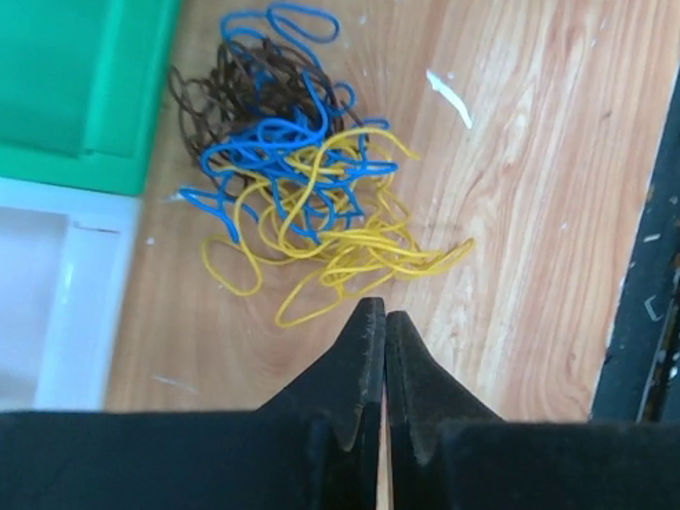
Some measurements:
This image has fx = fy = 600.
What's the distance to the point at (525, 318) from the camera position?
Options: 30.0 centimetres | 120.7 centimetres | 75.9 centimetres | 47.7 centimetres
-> 30.0 centimetres
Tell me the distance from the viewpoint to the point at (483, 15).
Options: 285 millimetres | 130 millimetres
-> 285 millimetres
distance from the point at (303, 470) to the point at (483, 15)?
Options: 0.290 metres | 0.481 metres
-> 0.290 metres
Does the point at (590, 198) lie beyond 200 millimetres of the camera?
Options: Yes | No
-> Yes
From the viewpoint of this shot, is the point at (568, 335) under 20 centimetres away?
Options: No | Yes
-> No
